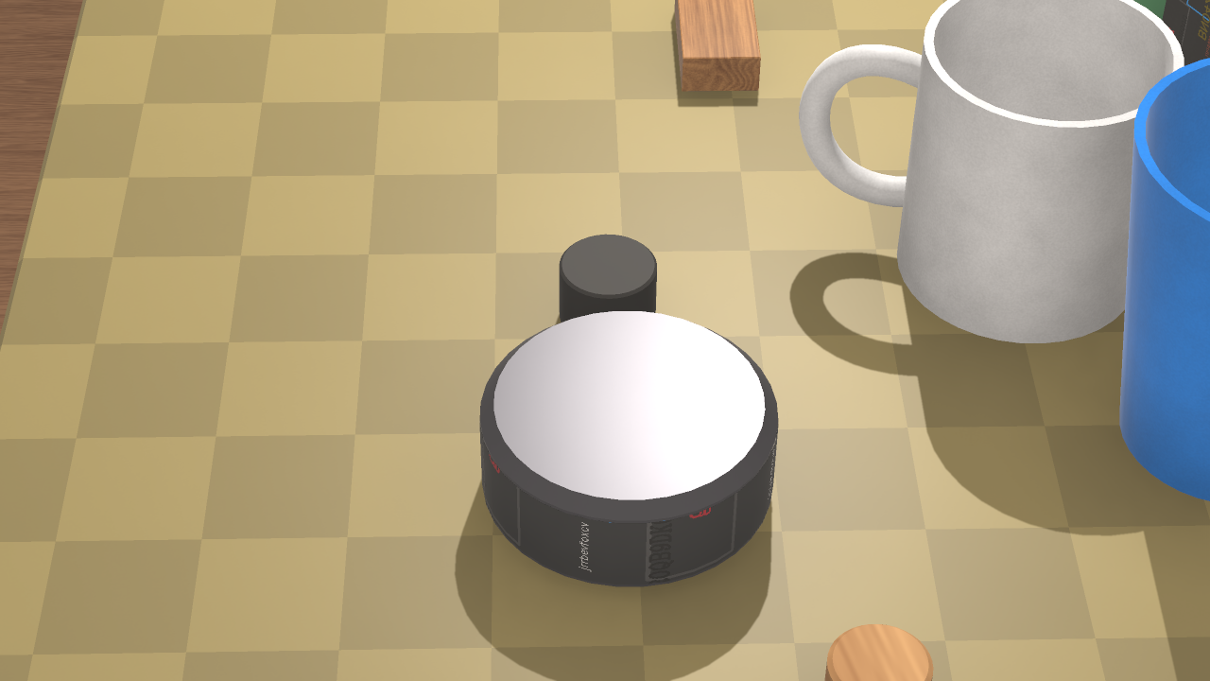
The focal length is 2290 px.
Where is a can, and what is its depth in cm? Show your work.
Pixel: (628, 448)
Opposite edges: (480, 448), (775, 448)
Size in the image = 775 − 480 = 295 px
Physical size ≈ 8.3 cm
Distance from the camera = focal length × physical size ÷ size in the image = 2290 × 8.3 ÷ 295 = 64.4 cm
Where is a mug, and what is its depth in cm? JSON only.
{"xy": [1003, 179], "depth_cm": 68.0}
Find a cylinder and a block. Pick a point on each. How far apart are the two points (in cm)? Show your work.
Cylinder: pixel (607, 277), depth ≈ 70.9 cm
Block: pixel (717, 44), depth ≈ 81.2 cm
Difference in the image plane ≈ 9.4 cm
Depth difference = 81.2 − 70.9 = 10.3 cm
Straight-line distance = √(difference in the image plane² + depth difference²) = √(9.4² + 10.3²) = 13.9 cm
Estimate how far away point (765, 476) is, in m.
0.643
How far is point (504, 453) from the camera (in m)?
0.636
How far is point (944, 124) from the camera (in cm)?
68.6
